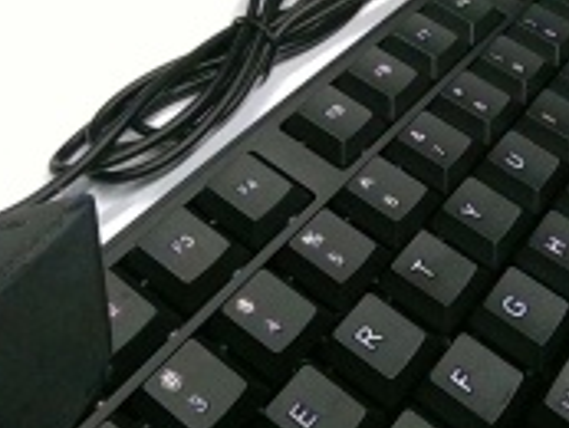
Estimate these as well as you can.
Input: Find the difference in distance from the camera, point (225,11) versus point (343,340). Measure in cm. No need to be exact.
Output: 9 centimeters
Input: Next: point (228,344) or point (18,274), which is closer to the camera?
Output: point (18,274)
Input: distance camera point (205,172)
Measure in cm. No need to be exact.
Output: 16 centimeters
Input: Camera-to-point (136,271) range in cm? No need to be exact.
Output: 15 centimeters
Input: Guess how far point (481,90) is from the lens. Measure in cm. No need to be exact.
Output: 17 centimeters
